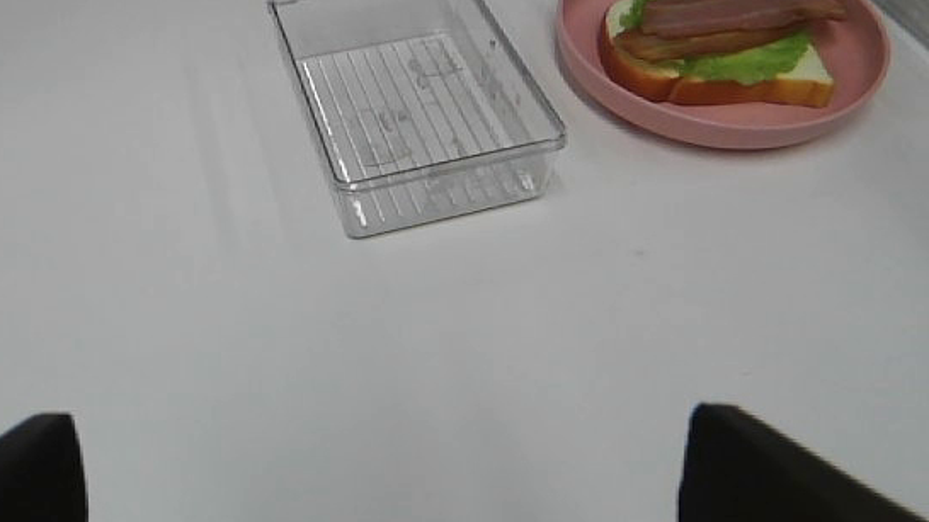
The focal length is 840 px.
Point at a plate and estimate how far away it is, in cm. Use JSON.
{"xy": [854, 50], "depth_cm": 55.2}
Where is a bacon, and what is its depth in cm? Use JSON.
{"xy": [771, 4], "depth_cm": 54.5}
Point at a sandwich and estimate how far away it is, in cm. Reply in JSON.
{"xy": [700, 38], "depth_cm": 53.5}
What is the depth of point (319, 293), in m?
0.450
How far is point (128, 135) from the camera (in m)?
0.535
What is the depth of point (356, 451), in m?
0.389
